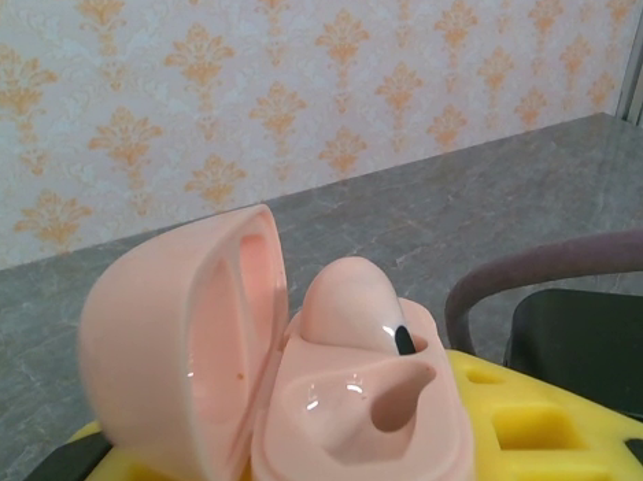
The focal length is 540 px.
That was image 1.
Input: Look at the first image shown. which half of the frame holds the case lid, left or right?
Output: left
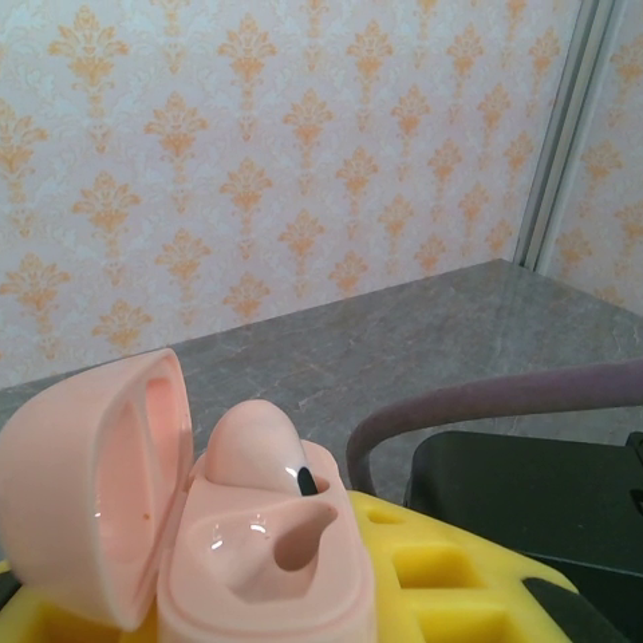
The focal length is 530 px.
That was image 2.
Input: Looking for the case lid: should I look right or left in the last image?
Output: left
